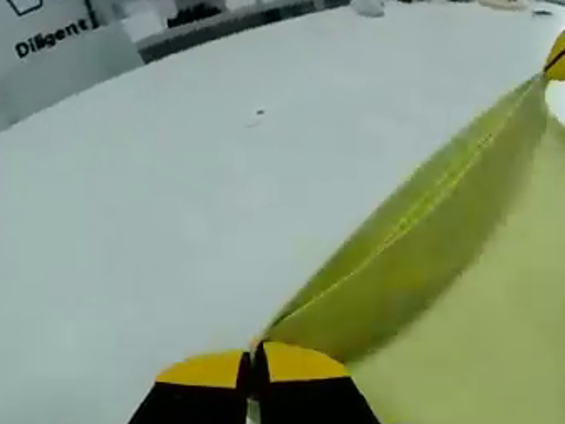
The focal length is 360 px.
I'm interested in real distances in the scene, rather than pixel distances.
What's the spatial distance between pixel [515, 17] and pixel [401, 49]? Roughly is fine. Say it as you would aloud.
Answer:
Fifty-two centimetres.
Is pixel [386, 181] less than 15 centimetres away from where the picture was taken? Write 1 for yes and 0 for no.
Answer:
0
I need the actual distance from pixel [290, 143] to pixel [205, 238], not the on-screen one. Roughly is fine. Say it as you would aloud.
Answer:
Fifteen centimetres.
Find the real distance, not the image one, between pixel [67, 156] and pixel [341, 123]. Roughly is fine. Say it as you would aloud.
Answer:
Forty-three centimetres.
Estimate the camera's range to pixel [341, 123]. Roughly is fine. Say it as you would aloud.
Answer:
Thirty-eight centimetres.
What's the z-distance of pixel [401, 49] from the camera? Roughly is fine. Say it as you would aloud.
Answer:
Fifty-eight centimetres.
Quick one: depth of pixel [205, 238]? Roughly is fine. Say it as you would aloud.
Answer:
Twenty-seven centimetres.
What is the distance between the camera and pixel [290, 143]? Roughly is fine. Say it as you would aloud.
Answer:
Thirty-seven centimetres.
